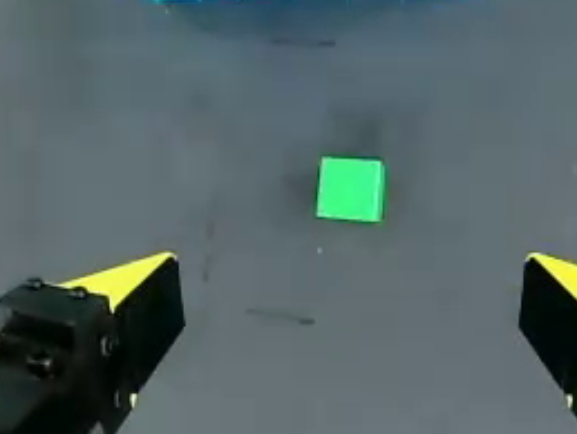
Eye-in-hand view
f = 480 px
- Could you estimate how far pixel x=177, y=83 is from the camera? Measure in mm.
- 293 millimetres.
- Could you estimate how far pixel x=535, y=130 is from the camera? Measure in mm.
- 224 millimetres.
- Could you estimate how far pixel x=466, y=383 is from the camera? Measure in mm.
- 234 millimetres.
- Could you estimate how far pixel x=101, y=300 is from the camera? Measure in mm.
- 81 millimetres.
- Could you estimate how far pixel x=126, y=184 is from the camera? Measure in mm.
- 303 millimetres.
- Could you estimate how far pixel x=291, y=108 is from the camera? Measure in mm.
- 267 millimetres.
